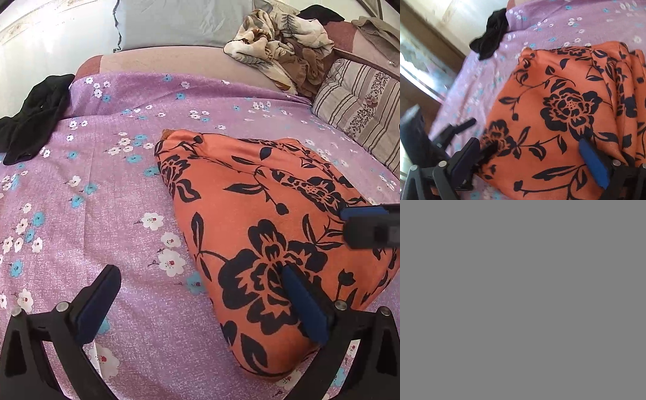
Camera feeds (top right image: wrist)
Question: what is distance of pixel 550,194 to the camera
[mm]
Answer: roughly 77 millimeters

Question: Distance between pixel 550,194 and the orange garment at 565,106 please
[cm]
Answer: roughly 9.6 centimeters

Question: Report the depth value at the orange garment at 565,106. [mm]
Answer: roughly 132 millimeters

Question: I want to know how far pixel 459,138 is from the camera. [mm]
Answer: roughly 315 millimeters

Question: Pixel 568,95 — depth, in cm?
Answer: roughly 13.9 centimeters

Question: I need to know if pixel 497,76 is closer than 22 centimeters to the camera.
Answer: no

